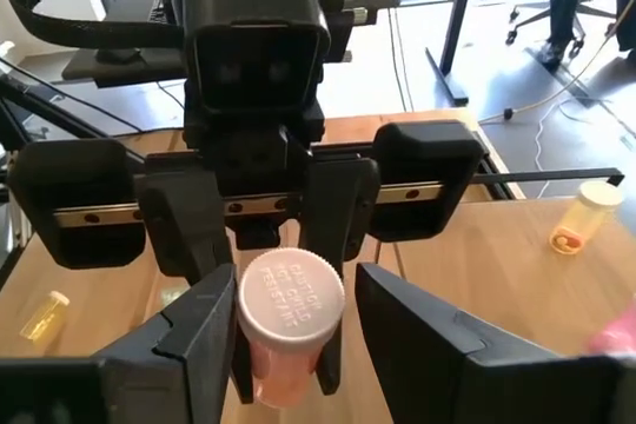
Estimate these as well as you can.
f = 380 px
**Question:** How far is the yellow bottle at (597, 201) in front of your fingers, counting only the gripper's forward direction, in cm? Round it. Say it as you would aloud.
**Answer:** seventeen centimetres

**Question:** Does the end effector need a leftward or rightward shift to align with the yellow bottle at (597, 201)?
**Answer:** right

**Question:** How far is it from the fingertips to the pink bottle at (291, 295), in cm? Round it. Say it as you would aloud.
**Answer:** two centimetres

